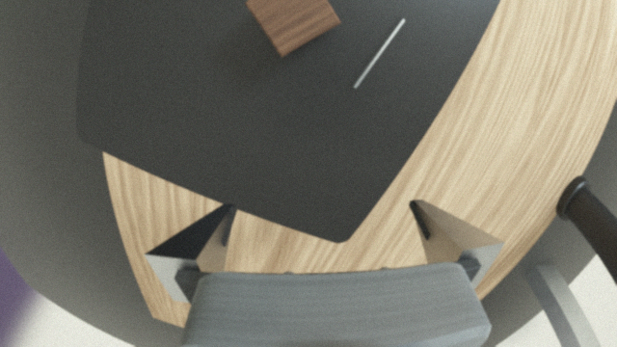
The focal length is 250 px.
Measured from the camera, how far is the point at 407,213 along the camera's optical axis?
29.2 cm

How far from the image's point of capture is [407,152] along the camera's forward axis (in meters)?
0.248

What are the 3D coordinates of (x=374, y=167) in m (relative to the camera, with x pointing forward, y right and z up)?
(0.257, 0.068, 0.006)

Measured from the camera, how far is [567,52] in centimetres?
17.1

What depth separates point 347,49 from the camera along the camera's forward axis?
197 millimetres

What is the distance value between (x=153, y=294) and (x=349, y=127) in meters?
0.491

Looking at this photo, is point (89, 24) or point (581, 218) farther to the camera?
point (581, 218)

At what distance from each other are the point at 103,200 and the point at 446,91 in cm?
168.5

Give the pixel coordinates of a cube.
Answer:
(292, 20)

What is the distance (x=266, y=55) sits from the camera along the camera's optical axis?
19.9 centimetres

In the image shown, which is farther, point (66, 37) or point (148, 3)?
point (66, 37)

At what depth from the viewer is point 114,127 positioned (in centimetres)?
22.9

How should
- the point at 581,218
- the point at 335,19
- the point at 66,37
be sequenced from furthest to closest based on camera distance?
the point at 66,37 > the point at 581,218 > the point at 335,19

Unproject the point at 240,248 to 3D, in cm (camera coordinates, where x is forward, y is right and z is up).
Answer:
(32.2, -9.1, -10.0)

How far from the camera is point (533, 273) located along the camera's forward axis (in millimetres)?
1571

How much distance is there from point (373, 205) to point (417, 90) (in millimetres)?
137

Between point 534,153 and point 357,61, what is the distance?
27.6cm

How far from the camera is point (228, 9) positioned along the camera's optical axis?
17.6cm
